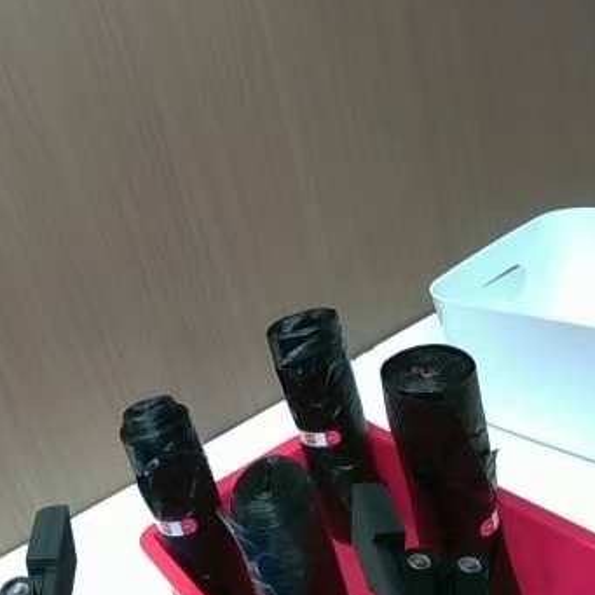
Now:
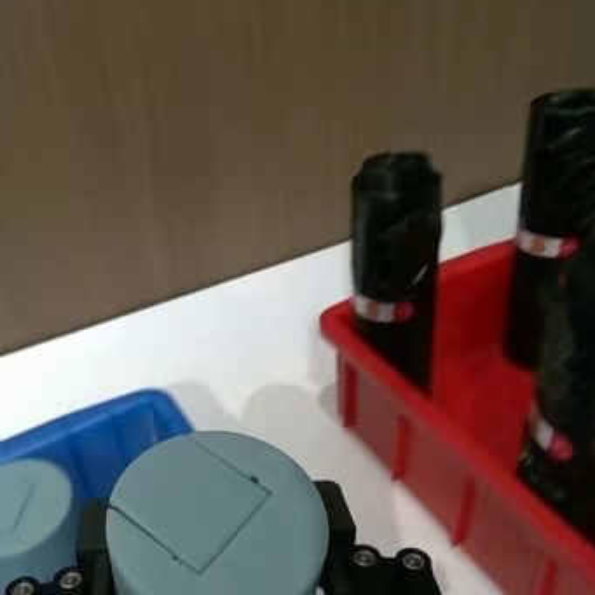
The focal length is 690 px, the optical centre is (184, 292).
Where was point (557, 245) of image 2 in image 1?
[323, 437]
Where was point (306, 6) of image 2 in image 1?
[116, 263]
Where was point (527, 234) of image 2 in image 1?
[300, 431]
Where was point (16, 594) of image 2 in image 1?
on the gripper
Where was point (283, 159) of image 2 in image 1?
[131, 385]
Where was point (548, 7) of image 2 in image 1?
[333, 216]
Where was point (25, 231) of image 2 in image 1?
out of view
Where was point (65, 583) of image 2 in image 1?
on the gripper
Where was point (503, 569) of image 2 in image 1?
out of view
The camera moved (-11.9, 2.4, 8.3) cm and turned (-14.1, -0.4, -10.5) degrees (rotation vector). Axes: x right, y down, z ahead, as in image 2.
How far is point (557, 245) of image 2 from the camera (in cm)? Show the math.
In image 1: (323, 437)
Lens distortion: small
Without the rotation = (323, 437) rotated by (14.1, 0.4, 10.5) degrees = (312, 289)
Shift in x = 312 - 557 = -245 px
Pixels from centre = 312 - 184 = 128 px
Depth = (focal length * move right - pixels from centre * move ahead) / shift = (690 * (-11.9) - 128 * 8.3) / (-245) = (-8211 - 1062.4) / (-245) = -9273.4 / (-245) = 37.9 cm
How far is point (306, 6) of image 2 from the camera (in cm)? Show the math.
In image 1: (116, 263)
Lens distortion: small
Without the rotation = (116, 263) rotated by (14.1, 0.4, 10.5) degrees = (141, 76)
Shift in x = 141 - 306 = -165 px
Pixels from centre = 141 - 184 = -43 px
Depth = (focal length * move right - pixels from centre * move ahead) / shift = (690 * (-11.9) - (-43) * 8.3) / (-165) = (-8211 - (-356.9)) / (-165) = -7854.1 / (-165) = 47.6 cm
